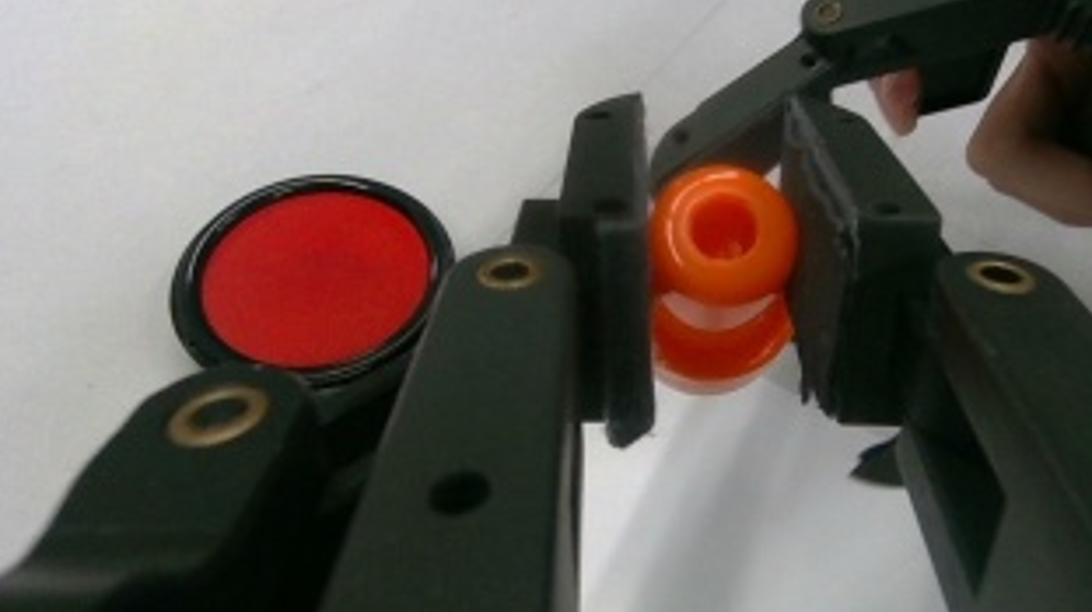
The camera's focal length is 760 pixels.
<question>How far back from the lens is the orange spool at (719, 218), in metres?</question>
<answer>0.104 metres</answer>
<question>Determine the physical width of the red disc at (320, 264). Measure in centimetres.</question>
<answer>5.5 centimetres</answer>
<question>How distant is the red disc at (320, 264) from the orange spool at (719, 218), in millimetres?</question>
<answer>138 millimetres</answer>
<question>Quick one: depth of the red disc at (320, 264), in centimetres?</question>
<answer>20.0 centimetres</answer>
